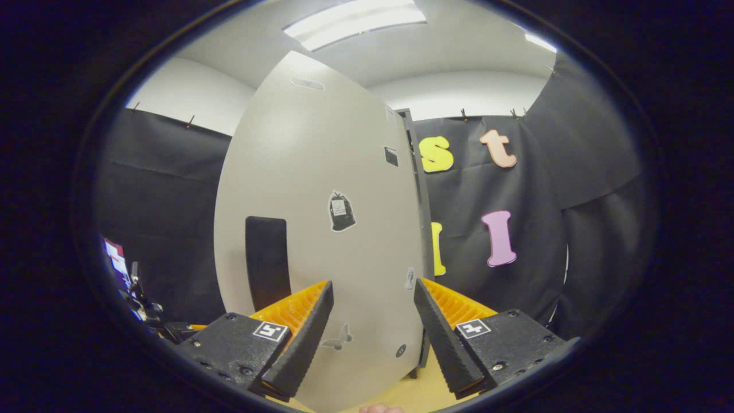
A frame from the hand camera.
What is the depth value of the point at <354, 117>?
28.3 cm

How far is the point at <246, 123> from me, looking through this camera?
14.1 cm

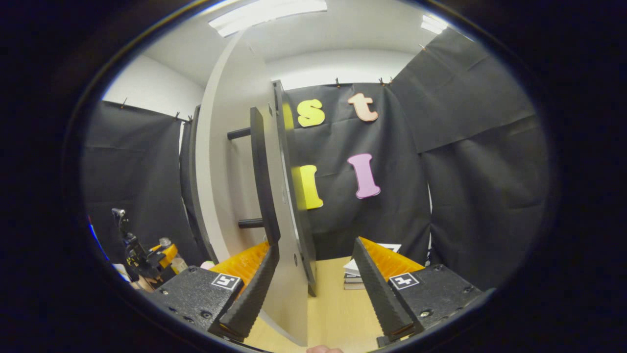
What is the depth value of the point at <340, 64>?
107.5 cm

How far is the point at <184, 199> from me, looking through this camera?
92.8 cm

